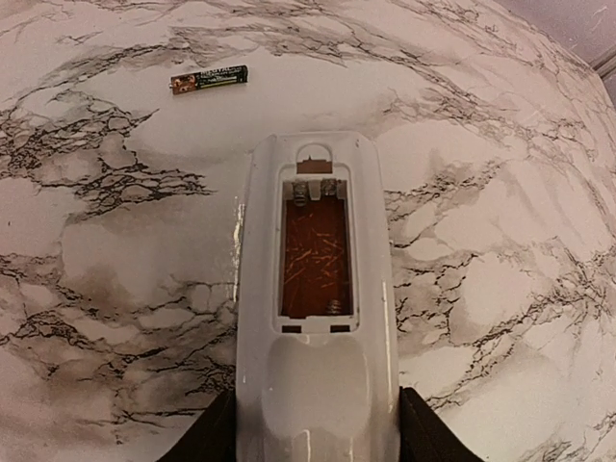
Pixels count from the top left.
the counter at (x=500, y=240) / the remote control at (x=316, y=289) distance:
14.9 centimetres
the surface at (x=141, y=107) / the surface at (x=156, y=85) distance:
1.7 centimetres
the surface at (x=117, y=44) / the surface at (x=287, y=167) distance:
15.7 centimetres
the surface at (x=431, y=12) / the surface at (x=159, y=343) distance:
33.3 centimetres
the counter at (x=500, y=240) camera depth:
18.5 centimetres
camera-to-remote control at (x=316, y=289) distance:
9.7 centimetres
